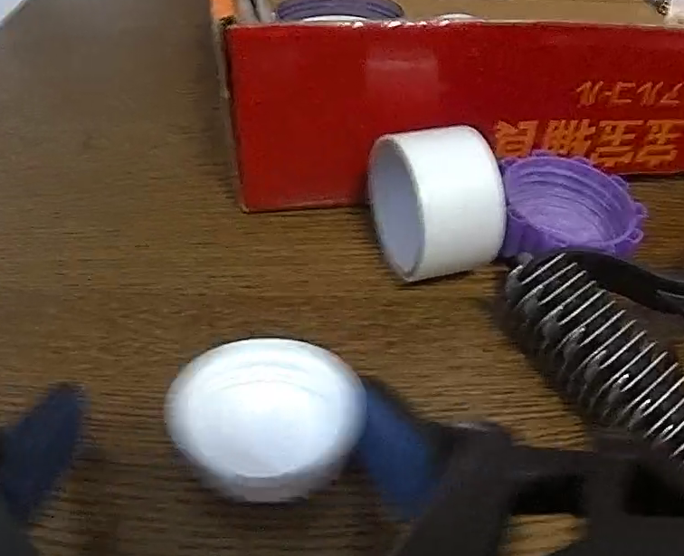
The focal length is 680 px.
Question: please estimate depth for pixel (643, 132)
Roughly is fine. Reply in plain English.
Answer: 9 in or so.

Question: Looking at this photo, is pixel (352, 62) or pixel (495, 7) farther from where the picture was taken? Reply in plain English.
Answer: It would be pixel (495, 7).

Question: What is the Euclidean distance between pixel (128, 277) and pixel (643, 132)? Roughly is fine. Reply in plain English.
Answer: Estimated: 8 in.

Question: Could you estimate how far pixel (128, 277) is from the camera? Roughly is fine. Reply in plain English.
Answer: 8 in or so.

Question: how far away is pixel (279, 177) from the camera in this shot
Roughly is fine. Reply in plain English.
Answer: Depth: 9 in.

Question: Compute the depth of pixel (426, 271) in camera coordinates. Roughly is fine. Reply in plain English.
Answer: It's 8 in away.

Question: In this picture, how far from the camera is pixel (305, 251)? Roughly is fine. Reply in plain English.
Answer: Close to 9 in.

